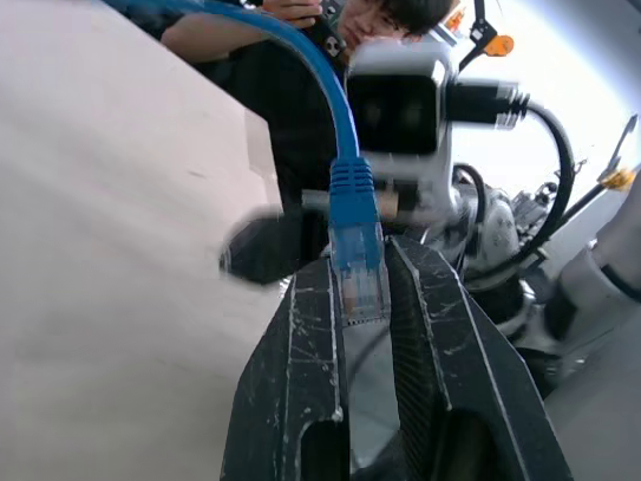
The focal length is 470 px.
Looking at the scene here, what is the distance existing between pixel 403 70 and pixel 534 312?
237mm

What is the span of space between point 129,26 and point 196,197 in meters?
0.324

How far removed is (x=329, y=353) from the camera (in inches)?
2.60

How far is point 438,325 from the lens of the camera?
2.68 inches

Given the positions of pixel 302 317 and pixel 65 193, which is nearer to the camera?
pixel 302 317

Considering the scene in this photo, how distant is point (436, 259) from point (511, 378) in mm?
29

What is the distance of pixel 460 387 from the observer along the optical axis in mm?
60

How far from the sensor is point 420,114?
19.3 cm

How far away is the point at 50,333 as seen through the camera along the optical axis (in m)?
0.191

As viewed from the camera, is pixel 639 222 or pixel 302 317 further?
pixel 639 222

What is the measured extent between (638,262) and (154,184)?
33.7 centimetres

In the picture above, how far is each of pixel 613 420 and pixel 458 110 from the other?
6.93 inches

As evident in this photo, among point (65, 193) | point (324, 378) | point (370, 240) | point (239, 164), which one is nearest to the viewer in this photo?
point (324, 378)

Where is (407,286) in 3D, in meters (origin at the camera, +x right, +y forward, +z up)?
(0.015, 0.081, -0.008)

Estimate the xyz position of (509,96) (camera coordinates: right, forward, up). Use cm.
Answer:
(7.6, 18.6, 5.8)

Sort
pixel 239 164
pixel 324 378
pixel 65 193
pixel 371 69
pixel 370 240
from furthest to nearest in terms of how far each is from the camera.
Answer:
pixel 239 164, pixel 65 193, pixel 371 69, pixel 370 240, pixel 324 378

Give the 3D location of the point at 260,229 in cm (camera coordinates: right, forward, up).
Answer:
(-2.2, 17.0, 0.4)

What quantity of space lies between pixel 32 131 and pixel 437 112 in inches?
9.52

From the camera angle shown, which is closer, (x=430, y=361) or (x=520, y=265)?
(x=430, y=361)

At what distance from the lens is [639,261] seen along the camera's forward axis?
12.09 inches

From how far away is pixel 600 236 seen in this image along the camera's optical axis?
1.121ft

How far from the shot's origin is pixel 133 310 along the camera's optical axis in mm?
232

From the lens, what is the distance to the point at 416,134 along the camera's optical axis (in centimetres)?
19.9
